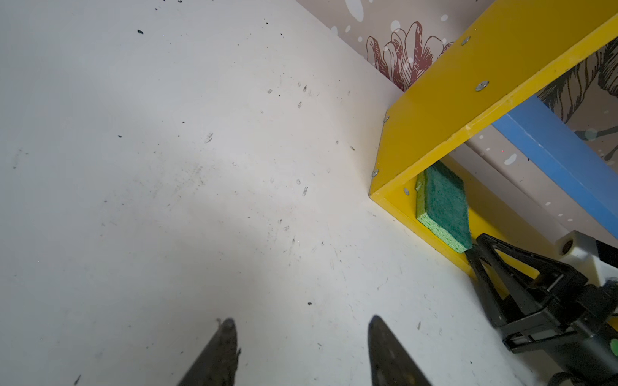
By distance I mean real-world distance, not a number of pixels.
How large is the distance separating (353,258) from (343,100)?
22.8 cm

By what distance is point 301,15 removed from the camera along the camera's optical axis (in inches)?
17.26

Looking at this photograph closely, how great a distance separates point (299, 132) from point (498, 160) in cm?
55.2

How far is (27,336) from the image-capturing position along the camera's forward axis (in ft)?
0.384

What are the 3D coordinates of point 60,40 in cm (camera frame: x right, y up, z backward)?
(-19.5, 11.2, -19.0)

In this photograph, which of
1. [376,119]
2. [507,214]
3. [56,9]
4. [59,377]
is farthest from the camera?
[507,214]

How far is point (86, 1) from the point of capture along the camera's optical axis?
0.219 m

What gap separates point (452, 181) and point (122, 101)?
0.382m

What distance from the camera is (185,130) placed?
0.210m

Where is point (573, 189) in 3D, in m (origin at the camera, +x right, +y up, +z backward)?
(0.220, 0.003, -0.220)

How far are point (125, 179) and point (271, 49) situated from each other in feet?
0.832

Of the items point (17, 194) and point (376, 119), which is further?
point (376, 119)

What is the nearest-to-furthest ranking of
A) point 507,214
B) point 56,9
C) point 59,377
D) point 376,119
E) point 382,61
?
point 59,377, point 56,9, point 376,119, point 507,214, point 382,61

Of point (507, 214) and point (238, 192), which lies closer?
point (238, 192)

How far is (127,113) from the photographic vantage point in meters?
0.191

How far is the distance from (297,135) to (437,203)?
0.181 metres

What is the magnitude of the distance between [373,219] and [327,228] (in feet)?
0.216

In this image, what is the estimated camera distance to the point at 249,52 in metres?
0.309

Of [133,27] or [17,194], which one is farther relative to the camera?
[133,27]

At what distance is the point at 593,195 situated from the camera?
21.9 cm

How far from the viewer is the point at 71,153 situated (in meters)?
0.159

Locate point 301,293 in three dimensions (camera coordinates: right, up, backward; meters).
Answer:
(-0.006, -0.072, -0.199)

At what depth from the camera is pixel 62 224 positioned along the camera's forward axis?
141 mm
